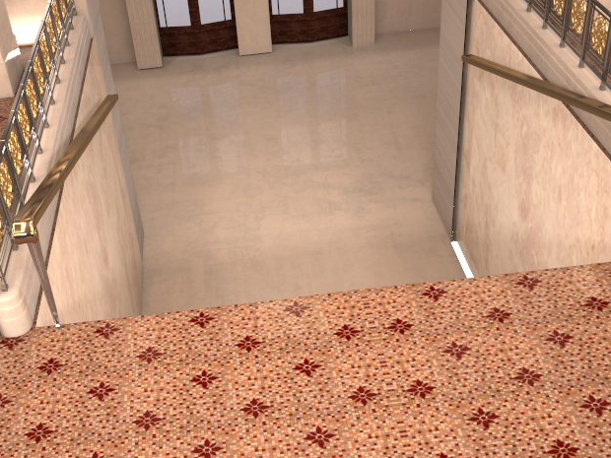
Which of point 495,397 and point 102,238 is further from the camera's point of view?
point 102,238

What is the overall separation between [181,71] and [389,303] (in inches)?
476

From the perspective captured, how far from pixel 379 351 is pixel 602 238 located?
2669 mm

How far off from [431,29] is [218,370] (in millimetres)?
13758

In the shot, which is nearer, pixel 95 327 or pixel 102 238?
pixel 95 327

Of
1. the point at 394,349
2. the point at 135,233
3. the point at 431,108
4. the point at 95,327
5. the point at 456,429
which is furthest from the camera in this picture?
the point at 431,108

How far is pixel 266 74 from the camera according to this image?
1607 centimetres

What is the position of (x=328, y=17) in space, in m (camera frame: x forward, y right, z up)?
(17.00, 0.41, 3.88)

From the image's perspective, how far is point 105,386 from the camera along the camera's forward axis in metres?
4.65

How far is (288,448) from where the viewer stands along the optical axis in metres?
4.19

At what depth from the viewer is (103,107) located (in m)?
8.31

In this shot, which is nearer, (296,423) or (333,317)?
(296,423)

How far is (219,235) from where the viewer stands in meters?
11.6

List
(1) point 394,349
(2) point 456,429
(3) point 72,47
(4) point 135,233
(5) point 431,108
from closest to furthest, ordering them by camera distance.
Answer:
(2) point 456,429 → (1) point 394,349 → (3) point 72,47 → (4) point 135,233 → (5) point 431,108

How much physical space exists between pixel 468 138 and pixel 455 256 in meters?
1.49

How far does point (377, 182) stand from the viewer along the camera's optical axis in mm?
12521

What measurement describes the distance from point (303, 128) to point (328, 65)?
2516 mm

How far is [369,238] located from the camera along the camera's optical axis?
37.1 ft

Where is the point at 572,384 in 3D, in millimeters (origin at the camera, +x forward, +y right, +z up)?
(4483, 1378, -803)

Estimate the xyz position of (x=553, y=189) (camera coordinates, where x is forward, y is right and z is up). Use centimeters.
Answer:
(763, 210, 32)

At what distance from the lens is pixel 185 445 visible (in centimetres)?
424

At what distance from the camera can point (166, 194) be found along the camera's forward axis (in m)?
12.6

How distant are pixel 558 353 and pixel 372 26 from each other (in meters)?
12.8
